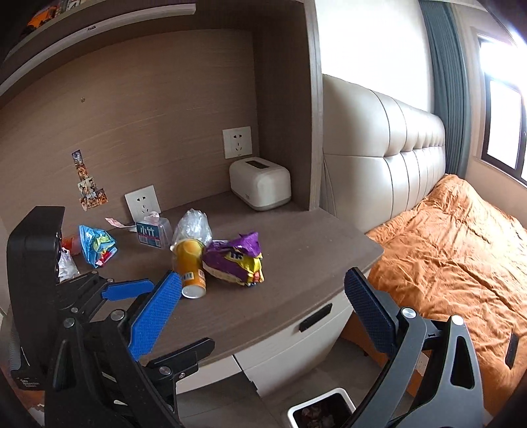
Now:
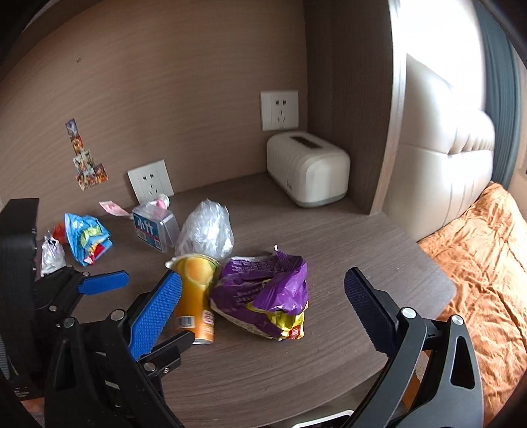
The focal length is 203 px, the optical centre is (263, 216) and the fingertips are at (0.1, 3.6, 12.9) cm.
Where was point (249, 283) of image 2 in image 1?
[225, 249]
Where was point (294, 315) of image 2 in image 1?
[253, 257]
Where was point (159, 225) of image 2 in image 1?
[159, 227]
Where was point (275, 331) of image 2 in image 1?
[244, 274]
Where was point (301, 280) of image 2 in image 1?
[255, 240]
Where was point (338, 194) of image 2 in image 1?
[283, 198]
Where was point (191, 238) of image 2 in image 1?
[182, 234]
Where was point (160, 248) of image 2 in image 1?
[160, 245]
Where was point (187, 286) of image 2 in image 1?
[186, 256]
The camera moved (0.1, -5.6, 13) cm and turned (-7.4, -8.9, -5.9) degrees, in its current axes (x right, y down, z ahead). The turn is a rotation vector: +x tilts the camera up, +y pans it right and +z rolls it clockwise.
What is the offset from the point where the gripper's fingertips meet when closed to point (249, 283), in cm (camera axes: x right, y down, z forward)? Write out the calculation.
In image 1: (225, 249)
Lens distortion: small
Corrected for the turn = (225, 249) rotated by (7.4, 8.9, 5.9) degrees = (255, 220)
Shift in y = 220 − 283 = -63 px
Pixels from centre = 220 − 216 = 4 px
Depth = (focal length × move down − pixels from centre × move ahead) ÷ shift = (203 × (-5.6) − 4 × 13) ÷ (-63) = (-1136.8 − 52) ÷ (-63) = -1188.8 ÷ (-63) = 18.9 cm
Right of the camera ≈ -1.3 cm
Down from the camera ≈ 6.6 cm
From the fingertips = (right, down, depth) − fingertips = (-1.3, 6.6, 18.9) − (0.1, 3.6, 12.9) = (-1.4, 3.0, 6.0) cm
Would the fingertips close on that exact spot? no
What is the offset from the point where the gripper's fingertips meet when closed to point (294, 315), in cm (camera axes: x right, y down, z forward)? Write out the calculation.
In image 1: (253, 257)
Lens distortion: too large to triangulate
Depth by eye ≈ 15.1 cm
Right of the camera ≈ 2.6 cm
Down from the camera ≈ 8.1 cm
From the fingertips = (right, down, depth) − fingertips = (2.6, 8.1, 15.1) − (0.1, 3.6, 12.9) = (2.5, 4.5, 2.2) cm
Would the fingertips close on that exact spot? no
